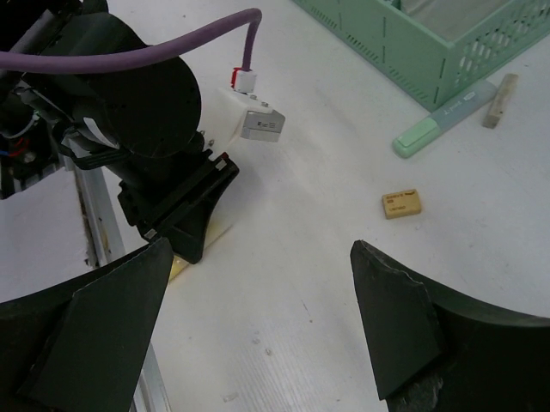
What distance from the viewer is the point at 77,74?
0.154 m

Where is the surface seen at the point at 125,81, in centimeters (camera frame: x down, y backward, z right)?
(-6.6, -17.1, -7.7)

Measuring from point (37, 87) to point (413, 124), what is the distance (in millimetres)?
331

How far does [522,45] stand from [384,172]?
201 millimetres

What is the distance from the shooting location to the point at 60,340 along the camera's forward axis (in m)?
0.074

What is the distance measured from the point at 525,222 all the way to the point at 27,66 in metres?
0.370

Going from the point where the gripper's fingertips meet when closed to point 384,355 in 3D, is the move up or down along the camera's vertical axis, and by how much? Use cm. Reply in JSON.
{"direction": "down", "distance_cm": 3.0}

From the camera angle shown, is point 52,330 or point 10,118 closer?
point 52,330

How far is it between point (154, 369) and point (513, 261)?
1.132 ft

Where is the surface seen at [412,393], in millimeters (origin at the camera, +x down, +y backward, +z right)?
(47, -86, 35)

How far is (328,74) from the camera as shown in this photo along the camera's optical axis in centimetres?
41.7

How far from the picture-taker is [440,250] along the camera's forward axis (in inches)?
11.95

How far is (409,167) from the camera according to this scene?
1.121 feet

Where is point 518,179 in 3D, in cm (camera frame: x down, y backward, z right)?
(-2.9, -31.0, 22.6)

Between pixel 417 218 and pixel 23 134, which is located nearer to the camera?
pixel 417 218

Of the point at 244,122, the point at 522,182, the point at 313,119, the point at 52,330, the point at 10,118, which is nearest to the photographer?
the point at 52,330

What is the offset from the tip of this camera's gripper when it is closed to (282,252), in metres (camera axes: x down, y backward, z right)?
(0.026, -0.192, 0.013)

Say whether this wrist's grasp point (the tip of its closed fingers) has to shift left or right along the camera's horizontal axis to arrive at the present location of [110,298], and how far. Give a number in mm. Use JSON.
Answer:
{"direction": "left", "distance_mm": 41}

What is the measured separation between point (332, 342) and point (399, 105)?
10.33 inches

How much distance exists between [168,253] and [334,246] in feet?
0.694

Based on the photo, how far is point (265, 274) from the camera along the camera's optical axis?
1.106 feet

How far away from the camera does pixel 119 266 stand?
0.108 m

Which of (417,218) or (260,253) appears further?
(260,253)

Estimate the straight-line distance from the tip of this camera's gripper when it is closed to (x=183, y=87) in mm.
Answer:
111

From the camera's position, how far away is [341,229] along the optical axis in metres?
0.335

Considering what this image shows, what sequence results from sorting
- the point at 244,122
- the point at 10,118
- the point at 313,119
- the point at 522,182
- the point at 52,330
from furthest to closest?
the point at 10,118, the point at 313,119, the point at 522,182, the point at 244,122, the point at 52,330

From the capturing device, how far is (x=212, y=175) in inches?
11.58
